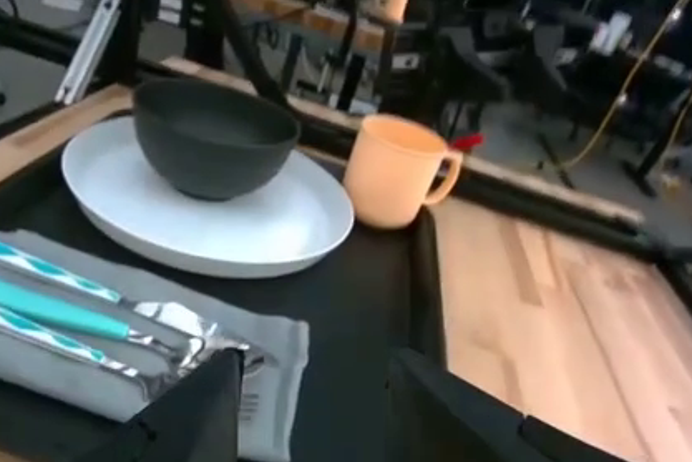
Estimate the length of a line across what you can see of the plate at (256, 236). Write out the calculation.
Real span ≈ 23.5 cm
Edge pixels: (63, 175), (347, 233)
Span in pixels = √((347 - 63)² + (233 - 175)²) = 290 px
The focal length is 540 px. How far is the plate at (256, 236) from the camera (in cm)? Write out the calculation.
Distance from the camera = focal length · real span / span in pixels = 540 · 23.5 / 290 = 43.8 cm
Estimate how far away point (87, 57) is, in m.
0.62
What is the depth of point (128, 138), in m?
0.52
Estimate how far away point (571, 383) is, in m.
0.42
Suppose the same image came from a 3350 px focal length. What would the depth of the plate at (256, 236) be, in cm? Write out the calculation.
Distance from the camera = focal length · real span / span in pixels = 3350 · 23.5 / 290 = 271.5 cm
